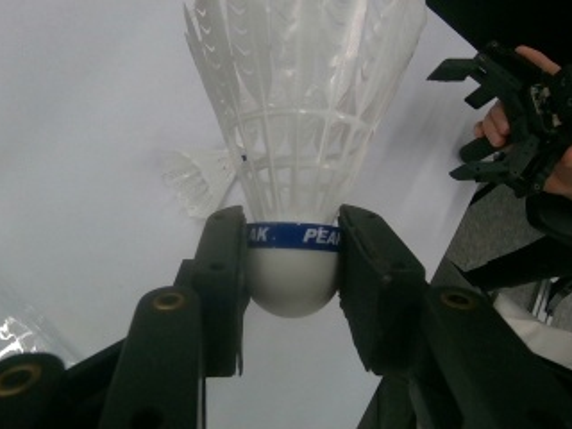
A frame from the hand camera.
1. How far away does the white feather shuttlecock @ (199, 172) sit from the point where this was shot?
35.8cm
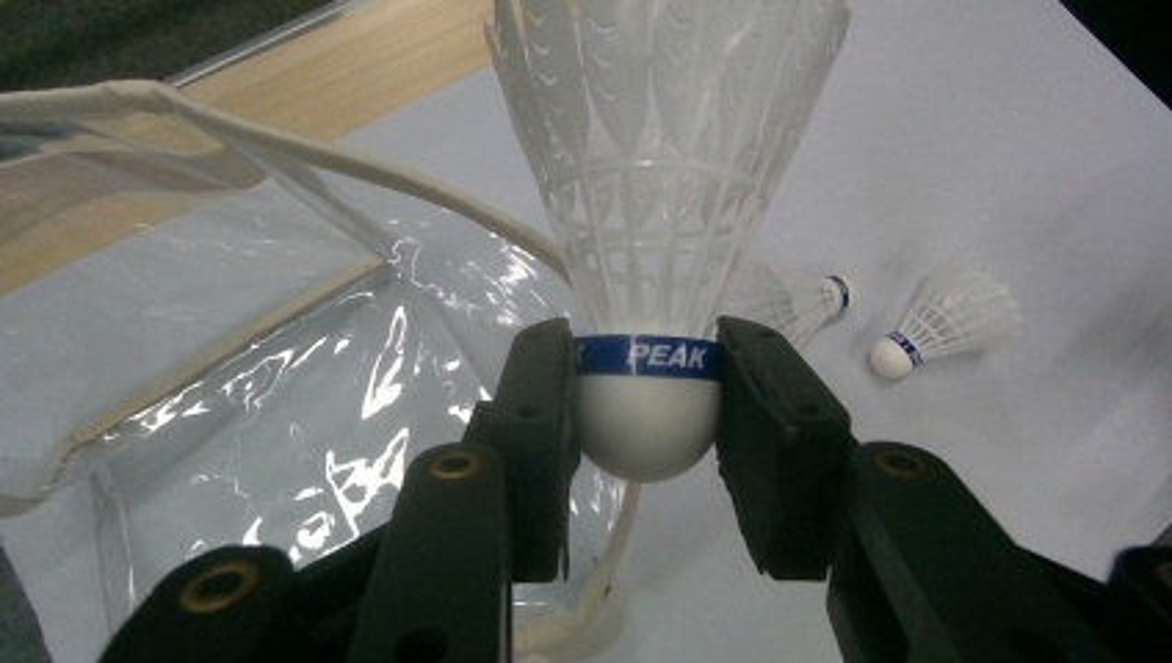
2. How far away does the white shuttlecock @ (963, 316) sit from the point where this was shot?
35.3cm
